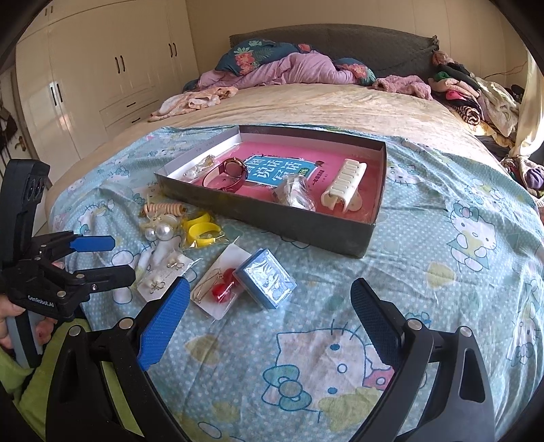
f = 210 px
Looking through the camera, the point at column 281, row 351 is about 14 centimetres away.
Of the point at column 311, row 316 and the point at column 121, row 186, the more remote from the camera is the point at column 121, row 186.
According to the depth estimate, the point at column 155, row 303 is 8 centimetres from the camera.
